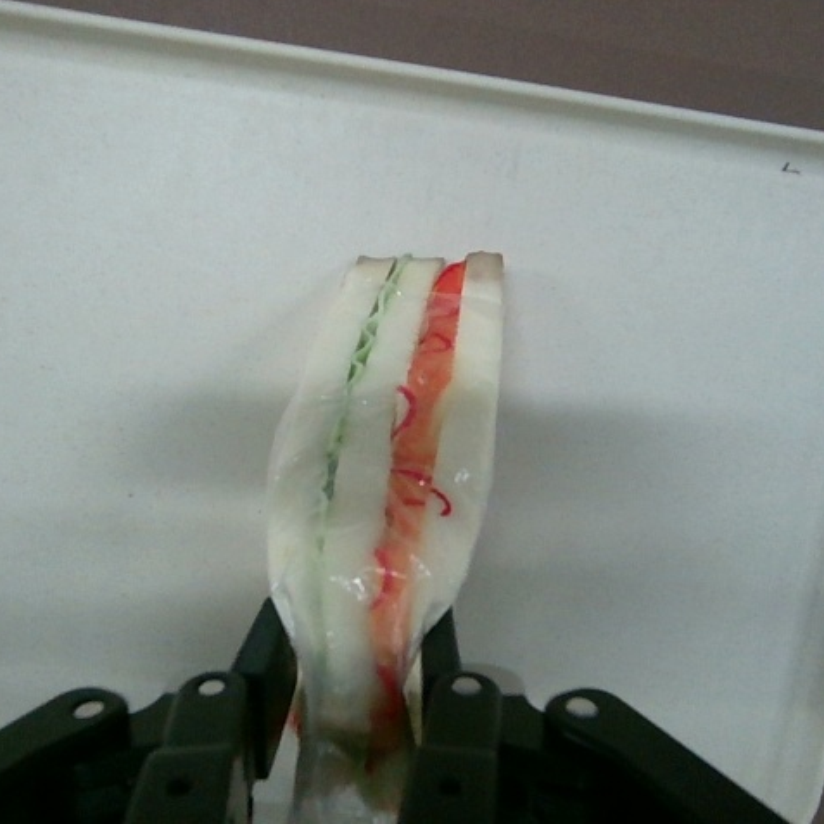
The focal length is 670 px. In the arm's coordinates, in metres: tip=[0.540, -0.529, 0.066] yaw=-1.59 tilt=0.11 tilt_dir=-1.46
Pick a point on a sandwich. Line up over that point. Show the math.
Sandwich: pixel (387, 462)
Spot straight below the gripper: (360, 632)
Offset right in the image ≈ 0.006 m
Offset up in the image ≈ 0.046 m
Image right, in the arm's axes = (cos(yaw), sin(yaw)) = (cos(-1.59), sin(-1.59)) = (-0.019, -1.000)
Image up, in the arm's axes = (-sin(yaw), cos(yaw)) = (1.000, -0.019)
Move = offset right × image right + offset up × image up = 0.006 × (-0.019, -1.000) + 0.046 × (1.000, -0.019) = (0.046, -0.007) m
New position = tip + move = (0.540, -0.529) + (0.046, -0.007) = (0.586, -0.536) m
Distance to move = √(0.046² + (-0.007)²) = 0.047 m
Already lined up (within 0.02 m)? 0.047 ≥ 0.02, so no
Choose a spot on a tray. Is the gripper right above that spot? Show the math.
Tray: pixel (683, 339)
Spot straight below the gripper: (360, 632)
Offset right in the image ≈ 0.109 m
Offset up in the image ≈ 0.068 m
Image right, in the arm's axes = (cos(yaw), sin(yaw)) = (cos(-1.59), sin(-1.59)) = (-0.019, -1.000)
Image up, in the arm's axes = (-sin(yaw), cos(yaw)) = (1.000, -0.019)
Move = offset right × image right + offset up × image up = 0.109 × (-0.019, -1.000) + 0.068 × (1.000, -0.019) = (0.066, -0.110) m
New position = tip + move = (0.540, -0.529) + (0.066, -0.110) = (0.606, -0.639) m
Distance to move = √(0.066² + (-0.110)²) = 0.128 m
Lined up (within 0.02 m)? 0.128 ≥ 0.02, so no
